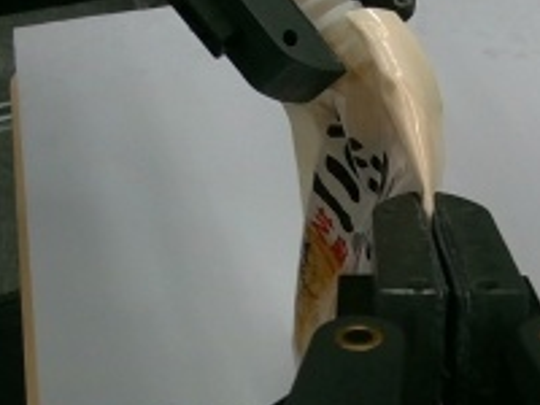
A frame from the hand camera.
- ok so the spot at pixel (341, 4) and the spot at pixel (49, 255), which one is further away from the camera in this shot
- In this photo, of the spot at pixel (341, 4) and the spot at pixel (49, 255), the more distant one is the spot at pixel (49, 255).
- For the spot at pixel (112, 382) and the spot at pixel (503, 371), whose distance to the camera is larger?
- Ranking the spot at pixel (112, 382) and the spot at pixel (503, 371) by depth, the farther comes out as the spot at pixel (112, 382).
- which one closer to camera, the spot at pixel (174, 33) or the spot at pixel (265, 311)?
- Between the spot at pixel (174, 33) and the spot at pixel (265, 311), the one that comes first in depth is the spot at pixel (265, 311).
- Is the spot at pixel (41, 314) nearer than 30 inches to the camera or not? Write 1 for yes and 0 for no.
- 1
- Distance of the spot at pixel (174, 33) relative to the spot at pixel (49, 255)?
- The Euclidean distance from the spot at pixel (49, 255) to the spot at pixel (174, 33) measures 7.6 inches.
